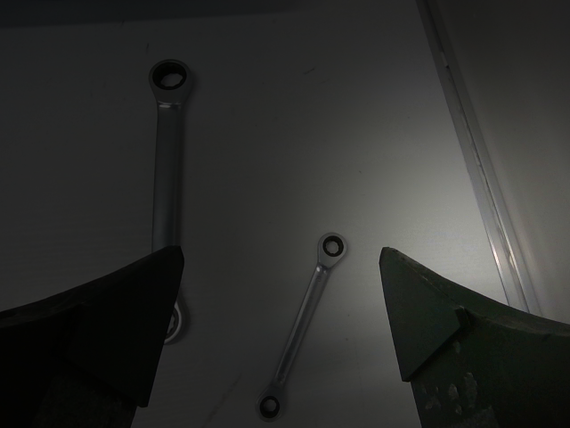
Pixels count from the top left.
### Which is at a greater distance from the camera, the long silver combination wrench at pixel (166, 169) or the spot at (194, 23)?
spot at (194, 23)

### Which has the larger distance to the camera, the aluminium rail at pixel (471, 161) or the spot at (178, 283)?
aluminium rail at pixel (471, 161)

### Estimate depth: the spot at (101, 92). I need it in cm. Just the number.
29.6

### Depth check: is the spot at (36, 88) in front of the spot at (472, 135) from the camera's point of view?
yes

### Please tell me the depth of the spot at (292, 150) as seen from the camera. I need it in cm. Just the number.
29.5

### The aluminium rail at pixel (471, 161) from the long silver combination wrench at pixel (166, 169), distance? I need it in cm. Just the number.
26.4

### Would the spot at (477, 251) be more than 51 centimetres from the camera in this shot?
no

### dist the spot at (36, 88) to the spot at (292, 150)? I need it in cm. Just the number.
22.4

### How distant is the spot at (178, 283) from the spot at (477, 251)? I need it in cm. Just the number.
24.2

